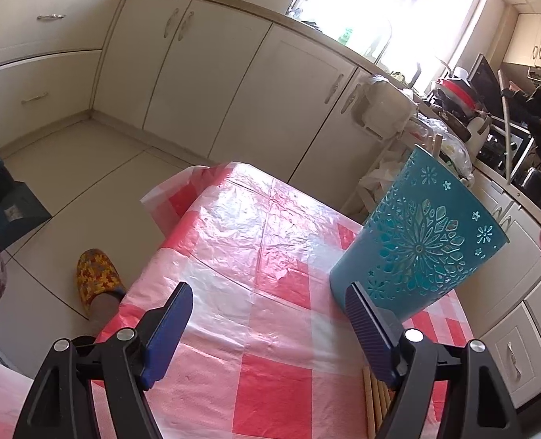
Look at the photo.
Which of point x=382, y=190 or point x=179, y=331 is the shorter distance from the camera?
Point x=179, y=331.
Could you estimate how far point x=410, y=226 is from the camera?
16.4 cm.
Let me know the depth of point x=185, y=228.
19.7 cm.
